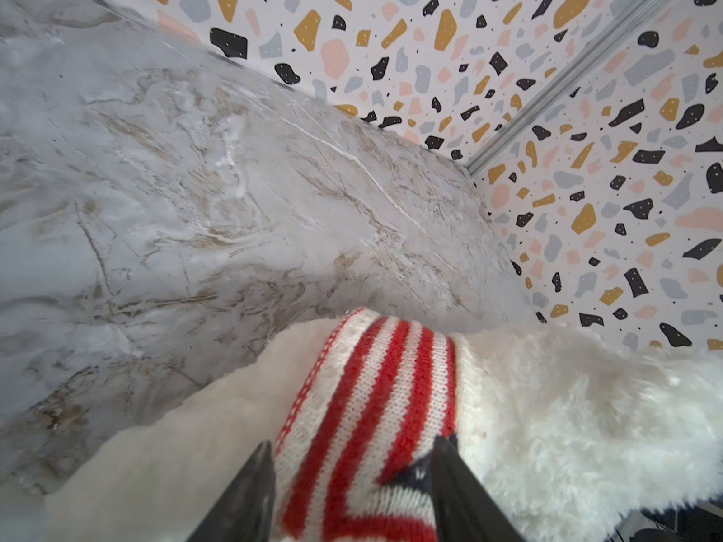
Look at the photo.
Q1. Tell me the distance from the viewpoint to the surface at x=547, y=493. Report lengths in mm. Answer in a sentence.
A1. The camera sees the surface at x=547, y=493 at a depth of 129 millimetres.

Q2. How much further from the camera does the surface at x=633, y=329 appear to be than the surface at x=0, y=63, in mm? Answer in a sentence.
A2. The extra depth of the surface at x=633, y=329 over the surface at x=0, y=63 is 350 millimetres.

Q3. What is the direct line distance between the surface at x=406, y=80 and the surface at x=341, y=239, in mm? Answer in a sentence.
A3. distance from the surface at x=406, y=80 to the surface at x=341, y=239 is roughly 397 millimetres

